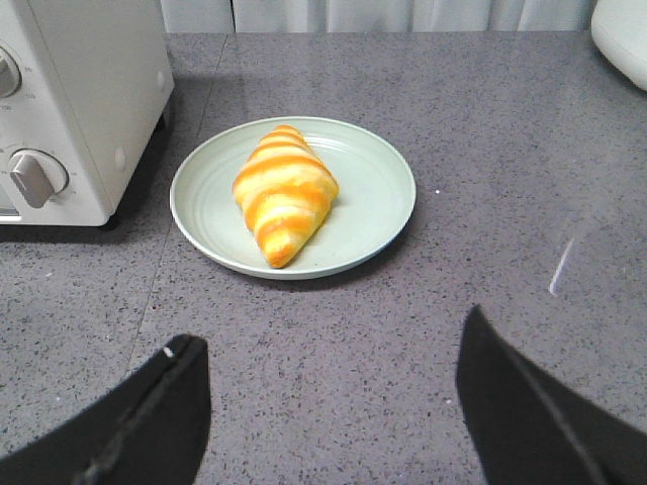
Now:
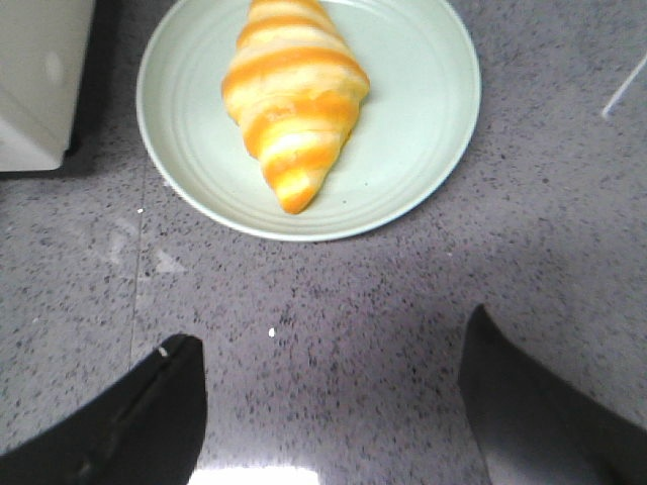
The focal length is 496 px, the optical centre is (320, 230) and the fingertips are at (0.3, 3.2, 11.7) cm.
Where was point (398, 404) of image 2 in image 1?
[351, 407]
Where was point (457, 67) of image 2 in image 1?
[400, 185]
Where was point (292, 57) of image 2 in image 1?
[285, 160]
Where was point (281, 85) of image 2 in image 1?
[275, 175]
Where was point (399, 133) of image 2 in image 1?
[360, 224]
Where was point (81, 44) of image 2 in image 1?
[139, 152]
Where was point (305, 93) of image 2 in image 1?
[292, 181]
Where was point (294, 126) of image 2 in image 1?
[282, 201]
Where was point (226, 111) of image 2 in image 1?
[234, 199]
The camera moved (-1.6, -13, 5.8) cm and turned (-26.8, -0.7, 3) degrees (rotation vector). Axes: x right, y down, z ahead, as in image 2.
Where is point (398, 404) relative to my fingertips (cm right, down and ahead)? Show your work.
In image 1: (351, 407)
Lens distortion: small
With the camera's turn undone = (351, 407) rotated by (26.8, 0.7, -3) degrees = (358, 166)
Shift in y = 166 - 404 = -238 px
Pixels from centre = 166 - 230 = -64 px
Depth = (focal length * move down - pixels from centre * move ahead) / shift = (496 * (-13) - (-64) * 5.8) / (-238) = (-6448 - (-371.2)) / (-238) = -6076.8 / (-238) = 25.5 cm
Right of the camera = (x - centre x) * depth / focal length = (398 - 320) * 25.5 / 496 = 4.0 cm
Down from the camera = (y - centre y) * depth / focal length = (404 - 230) * 25.5 / 496 = 8.9 cm
Offset = (right, down, depth) - fingertips = (4.0, 8.9, 25.5) - (0.3, 3.2, 11.7) = (3.7, 5.7, 13.8) cm
Between the fingers? no
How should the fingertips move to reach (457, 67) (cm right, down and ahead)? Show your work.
In image 1: (400, 185)
Lens distortion: small
With the camera's turn undone = (400, 185) rotated by (26.8, 0.7, -3) degrees = (411, -86)
Shift in y = -86 - 67 = -153 px
Pixels from centre = -86 - 230 = -316 px
Depth = (focal length * move down - pixels from centre * move ahead) / shift = (496 * (-13) - (-316) * 5.8) / (-153) = (-6448 - (-1832.8)) / (-153) = -4615.2 / (-153) = 30.2 cm
Right of the camera = (x - centre x) * depth / focal length = (457 - 320) * 30.2 / 496 = 8.3 cm
Down from the camera = (y - centre y) * depth / focal length = (67 - 230) * 30.2 / 496 = -9.9 cm
Offset = (right, down, depth) - fingertips = (8.3, -9.9, 30.2) - (0.3, 3.2, 11.7) = (8.0, -13.1, 18.5) cm
Between the fingers? no
